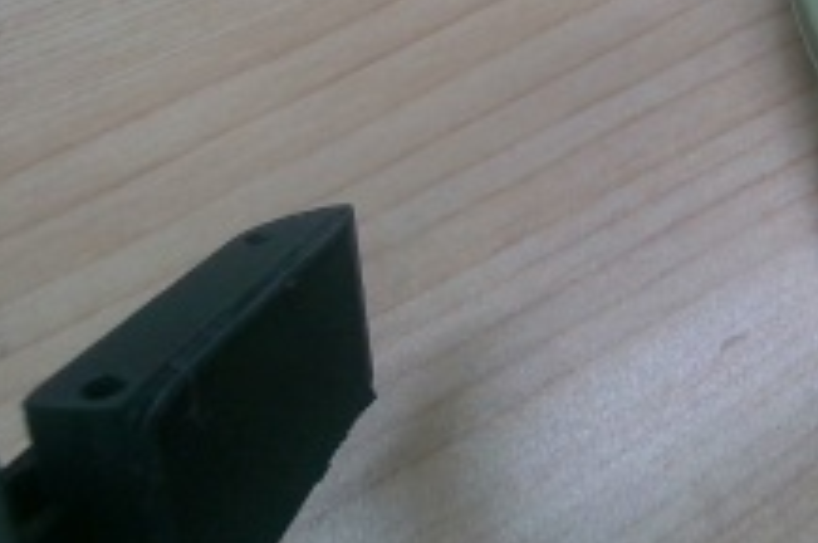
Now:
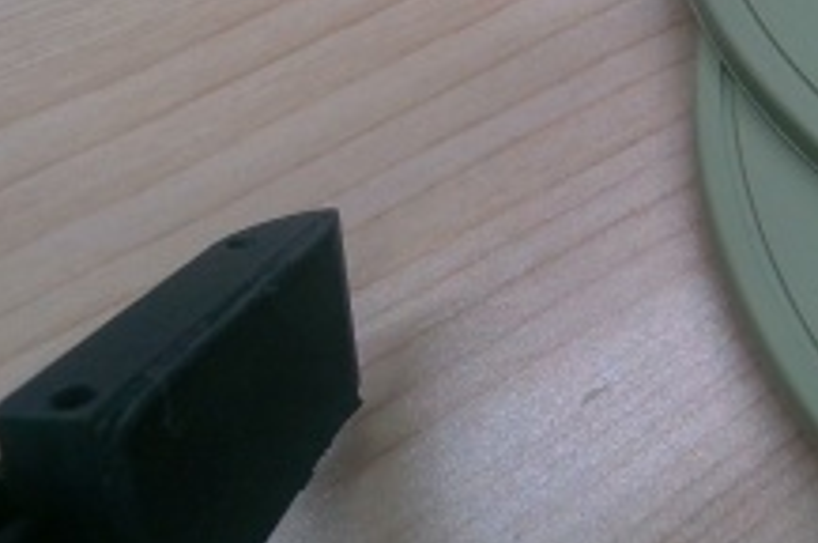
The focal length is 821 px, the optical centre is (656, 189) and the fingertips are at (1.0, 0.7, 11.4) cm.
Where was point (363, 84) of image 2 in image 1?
[507, 58]
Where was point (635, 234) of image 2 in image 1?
[765, 197]
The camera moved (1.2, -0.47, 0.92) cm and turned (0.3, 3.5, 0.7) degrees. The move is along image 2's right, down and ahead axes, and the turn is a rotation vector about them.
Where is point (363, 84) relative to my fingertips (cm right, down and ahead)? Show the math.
In image 1: (507, 58)
Lens distortion: small
Without the rotation = (507, 58) rotated by (-0.3, -3.5, -0.7) degrees = (453, 63)
Shift in x = 453 - 363 = 90 px
Pixels from centre = 453 - 656 = -203 px
Depth = (focal length * move right - pixels from centre * move ahead) / shift = (821 * 1.2 - (-203) * 0.92) / 90 = (985.2 - (-186.76)) / 90 = 1171.96 / 90 = 13.0 cm
Right of the camera = (x - centre x) * depth / focal length = (363 - 656) * 13.0 / 821 = -4.6 cm
Down from the camera = (y - centre y) * depth / focal length = (84 - 189) * 13.0 / 821 = -1.7 cm
Offset = (right, down, depth) - fingertips = (-4.6, -1.7, 13.0) - (1.0, 0.7, 11.4) = (-5.6, -2.4, 1.6) cm
Between the fingers? no
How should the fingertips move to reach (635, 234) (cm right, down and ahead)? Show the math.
In image 1: (765, 197)
Lens distortion: small
Without the rotation = (765, 197) rotated by (-0.3, -3.5, -0.7) degrees = (714, 200)
Shift in x = 714 - 635 = 79 px
Pixels from centre = 714 - 656 = 58 px
Depth = (focal length * move right - pixels from centre * move ahead) / shift = (821 * 1.2 - 58 * 0.92) / 79 = (985.2 - 53.36) / 79 = 931.84 / 79 = 11.8 cm
Right of the camera = (x - centre x) * depth / focal length = (635 - 656) * 11.8 / 821 = -0.3 cm
Down from the camera = (y - centre y) * depth / focal length = (234 - 189) * 11.8 / 821 = 0.6 cm
Offset = (right, down, depth) - fingertips = (-0.3, 0.6, 11.8) - (1.0, 0.7, 11.4) = (-1.3, -0.1, 0.4) cm
Between the fingers? yes
